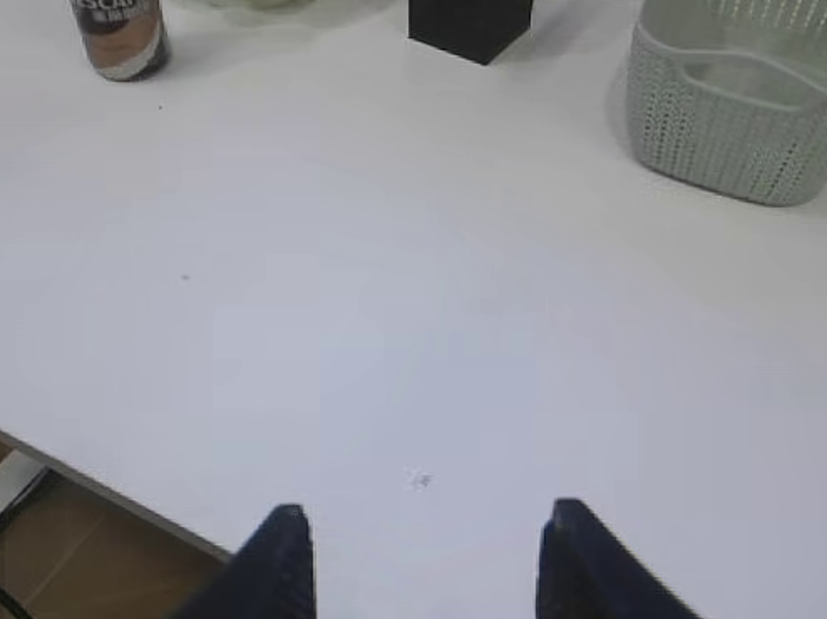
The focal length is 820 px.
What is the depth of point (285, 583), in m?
0.097
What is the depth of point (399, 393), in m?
0.419
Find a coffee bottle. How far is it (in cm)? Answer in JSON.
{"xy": [119, 17], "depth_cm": 55.8}
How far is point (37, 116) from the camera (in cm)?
56.5
